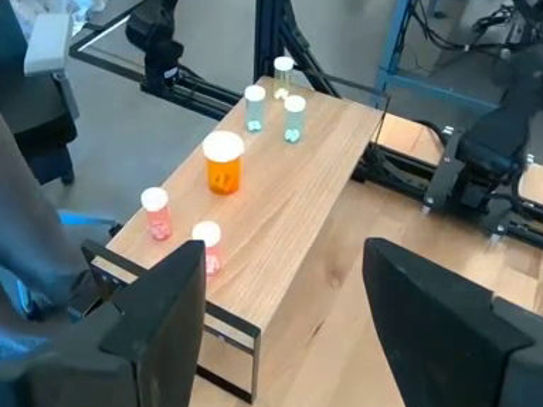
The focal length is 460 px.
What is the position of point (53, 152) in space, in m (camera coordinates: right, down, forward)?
(-0.529, -0.124, 1.077)

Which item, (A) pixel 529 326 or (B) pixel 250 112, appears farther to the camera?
(B) pixel 250 112

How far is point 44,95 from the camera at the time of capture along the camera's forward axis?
1128 mm

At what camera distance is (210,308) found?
43.6cm

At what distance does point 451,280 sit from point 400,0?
1.981 m

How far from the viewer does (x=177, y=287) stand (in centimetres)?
7.8

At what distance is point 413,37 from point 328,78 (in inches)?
76.50

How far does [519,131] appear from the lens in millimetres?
637

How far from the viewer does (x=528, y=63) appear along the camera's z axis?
0.396 metres

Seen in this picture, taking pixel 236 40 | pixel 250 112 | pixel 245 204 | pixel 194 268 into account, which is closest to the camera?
pixel 194 268

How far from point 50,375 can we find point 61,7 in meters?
3.016

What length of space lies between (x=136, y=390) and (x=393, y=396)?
559 millimetres

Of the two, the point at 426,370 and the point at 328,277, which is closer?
the point at 426,370

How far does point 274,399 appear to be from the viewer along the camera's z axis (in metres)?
0.543

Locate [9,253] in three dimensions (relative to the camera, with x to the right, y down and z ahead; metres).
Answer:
(-0.531, 0.100, 0.903)

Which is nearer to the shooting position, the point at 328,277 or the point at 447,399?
the point at 447,399

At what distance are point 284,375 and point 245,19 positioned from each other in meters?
2.540

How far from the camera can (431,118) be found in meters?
2.101

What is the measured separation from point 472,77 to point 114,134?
172.1 cm

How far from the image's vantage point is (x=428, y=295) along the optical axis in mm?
78

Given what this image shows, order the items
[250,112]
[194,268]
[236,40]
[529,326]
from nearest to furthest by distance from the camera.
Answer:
[529,326]
[194,268]
[250,112]
[236,40]

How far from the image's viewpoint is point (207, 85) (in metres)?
0.899

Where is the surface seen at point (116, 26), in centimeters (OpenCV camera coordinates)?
(-92.2, -105.7, 264.1)
